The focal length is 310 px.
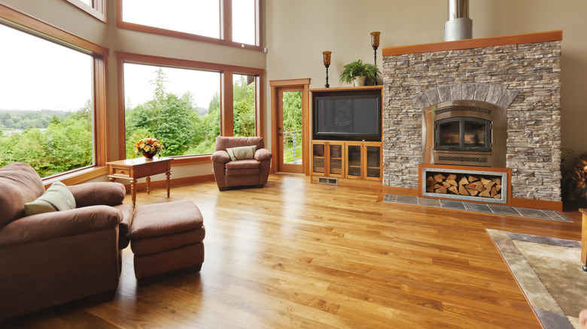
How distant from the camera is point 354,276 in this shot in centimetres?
233

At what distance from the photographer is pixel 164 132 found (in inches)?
229

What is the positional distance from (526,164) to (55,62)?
6.22m

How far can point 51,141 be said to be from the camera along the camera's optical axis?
12.9 ft

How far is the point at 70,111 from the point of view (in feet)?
14.0

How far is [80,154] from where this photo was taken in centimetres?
451

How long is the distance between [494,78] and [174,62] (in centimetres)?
514

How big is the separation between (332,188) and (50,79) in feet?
14.2

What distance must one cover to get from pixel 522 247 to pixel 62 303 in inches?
141

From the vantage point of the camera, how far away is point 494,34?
4848mm

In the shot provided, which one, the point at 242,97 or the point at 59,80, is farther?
the point at 242,97

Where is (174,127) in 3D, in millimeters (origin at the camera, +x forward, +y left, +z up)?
(5922, 2241, 704)

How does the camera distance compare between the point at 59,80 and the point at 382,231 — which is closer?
the point at 382,231

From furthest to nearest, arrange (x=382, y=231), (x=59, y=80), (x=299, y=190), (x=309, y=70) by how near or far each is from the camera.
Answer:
(x=309, y=70) → (x=299, y=190) → (x=59, y=80) → (x=382, y=231)

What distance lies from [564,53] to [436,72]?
71.8 inches

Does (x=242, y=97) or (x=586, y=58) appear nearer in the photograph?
(x=586, y=58)

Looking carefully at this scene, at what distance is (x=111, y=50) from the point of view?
16.3 ft

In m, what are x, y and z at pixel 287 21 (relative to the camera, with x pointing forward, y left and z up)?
(6.66, 0.12, 3.05)

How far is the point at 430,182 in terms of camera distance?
15.5ft

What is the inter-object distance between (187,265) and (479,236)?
109 inches

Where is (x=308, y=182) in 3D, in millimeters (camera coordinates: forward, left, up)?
(6090, -285, -344)

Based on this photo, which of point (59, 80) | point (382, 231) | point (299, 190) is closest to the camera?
point (382, 231)

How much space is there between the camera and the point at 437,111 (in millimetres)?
4535
